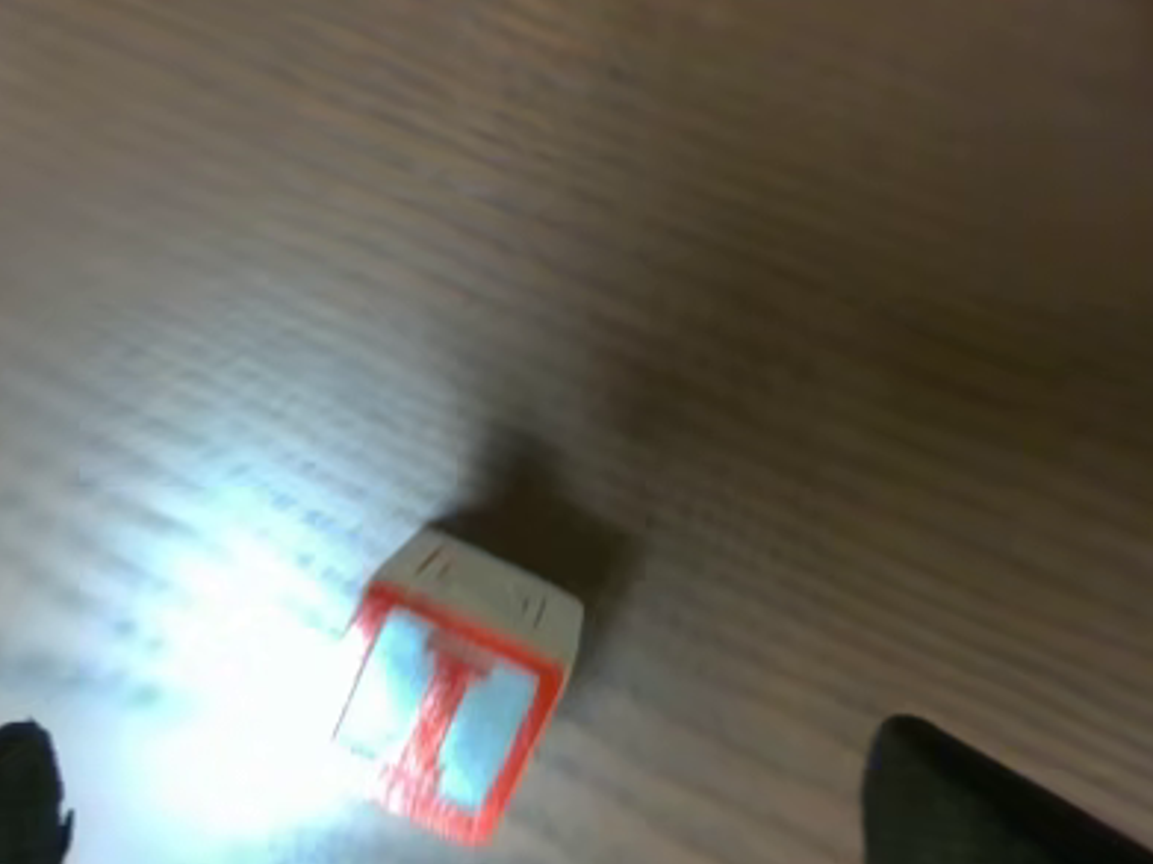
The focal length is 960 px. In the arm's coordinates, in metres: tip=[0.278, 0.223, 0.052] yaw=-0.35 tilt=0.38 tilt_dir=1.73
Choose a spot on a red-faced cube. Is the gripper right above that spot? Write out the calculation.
Red-faced cube: at (467, 626)
Where the gripper would land: (494, 691)
Offset right in the picture ≈ -0.004 m
Offset up in the picture ≈ 0.008 m
Picture right, in the arm's axes = (cos(yaw), sin(yaw)) = (cos(-0.35), sin(-0.35)) = (0.939, -0.343)
Picture up, in the arm's axes = (-sin(yaw), cos(yaw)) = (0.343, 0.939)
Move = offset right × picture right + offset up × picture up = -0.004 × (0.939, -0.343) + 0.008 × (0.343, 0.939) = (-0.001, 0.009) m
New position = tip + move = (0.278, 0.223) + (-0.001, 0.009) = (0.277, 0.232) m
Length of the move = √((-0.001)² + 0.009²) = 0.009 m
Lined up (within 0.02 m)? 0.009 < 0.02, so yes
